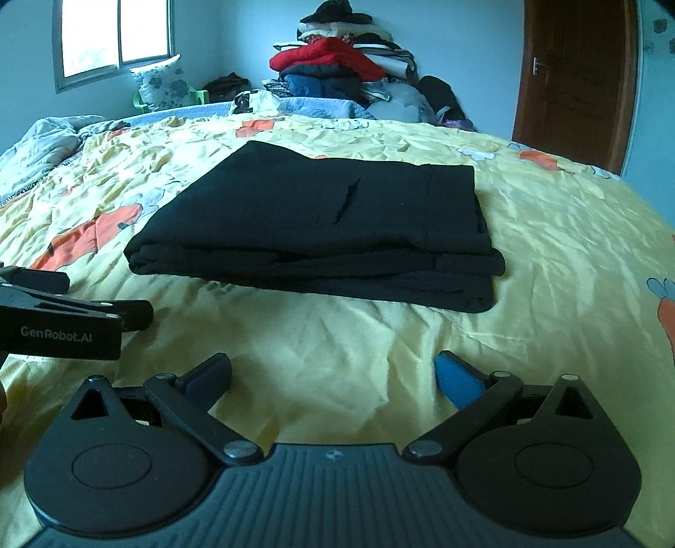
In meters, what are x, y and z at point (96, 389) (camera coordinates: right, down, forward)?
(-0.069, 0.031, 0.068)

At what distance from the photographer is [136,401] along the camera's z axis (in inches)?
2.93

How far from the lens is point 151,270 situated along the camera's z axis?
8.04 inches

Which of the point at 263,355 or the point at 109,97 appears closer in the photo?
the point at 263,355

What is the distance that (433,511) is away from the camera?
0.130ft

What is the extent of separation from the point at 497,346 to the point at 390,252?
81 mm

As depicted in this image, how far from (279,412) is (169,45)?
300.9 centimetres

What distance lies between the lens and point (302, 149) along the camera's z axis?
1.443 ft

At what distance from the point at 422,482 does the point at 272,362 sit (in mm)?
114

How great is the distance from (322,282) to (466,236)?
0.093 meters

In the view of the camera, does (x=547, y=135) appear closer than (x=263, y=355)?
No

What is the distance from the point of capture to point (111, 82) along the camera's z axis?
4.912ft

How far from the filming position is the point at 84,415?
0.061m

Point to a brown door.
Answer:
[578,80]

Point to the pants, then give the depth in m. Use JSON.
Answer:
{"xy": [320, 227], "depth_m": 0.199}

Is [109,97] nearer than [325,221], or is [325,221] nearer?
[325,221]

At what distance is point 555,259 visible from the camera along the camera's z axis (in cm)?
21.3

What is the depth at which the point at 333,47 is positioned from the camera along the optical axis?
1.444 metres

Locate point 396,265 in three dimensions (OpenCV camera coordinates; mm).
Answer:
(36, -10, 181)

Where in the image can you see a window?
[115, 38]
